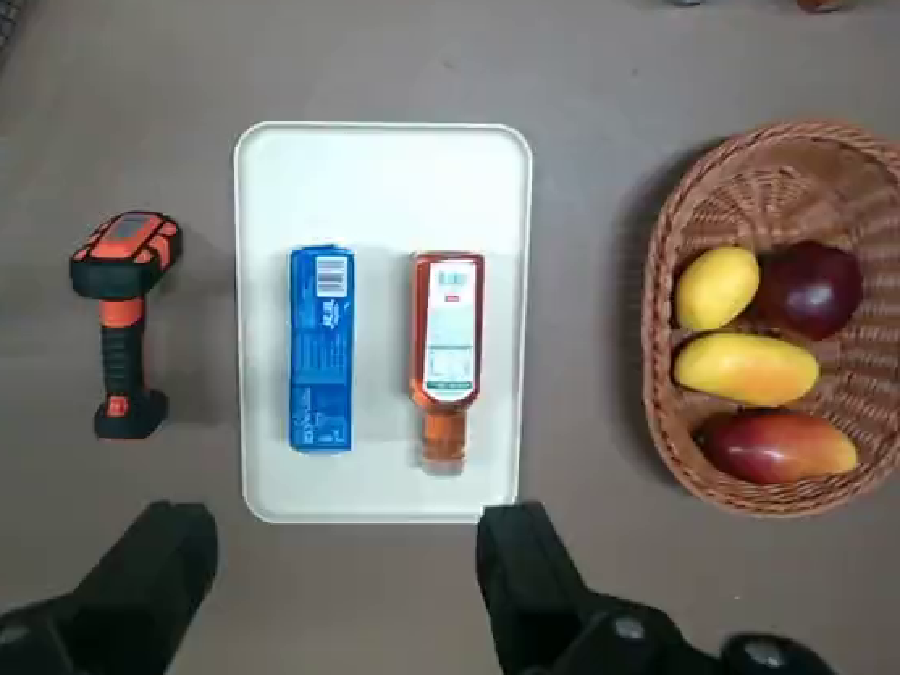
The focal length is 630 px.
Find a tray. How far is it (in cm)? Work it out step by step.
Position in the image: (385, 152)
Edges: (382, 123), (382, 524)
Size in the image = 524 - 123 = 401 px
Real size: about 38.3 cm
Depth = focal length * real size / size in the image = 630 * 38.3 / 401 = 60.2 cm
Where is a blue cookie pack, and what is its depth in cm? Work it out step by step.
Position in the image: (323, 351)
Edges: (322, 246), (322, 449)
Size in the image = 449 - 246 = 203 px
Real size: about 17.7 cm
Depth = focal length * real size / size in the image = 630 * 17.7 / 203 = 54.9 cm
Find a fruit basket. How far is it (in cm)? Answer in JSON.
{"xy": [674, 412], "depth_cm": 57.3}
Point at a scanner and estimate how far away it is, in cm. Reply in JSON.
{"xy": [125, 322], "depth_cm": 49.2}
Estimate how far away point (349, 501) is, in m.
0.62
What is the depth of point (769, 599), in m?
0.64
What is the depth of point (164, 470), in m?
0.61
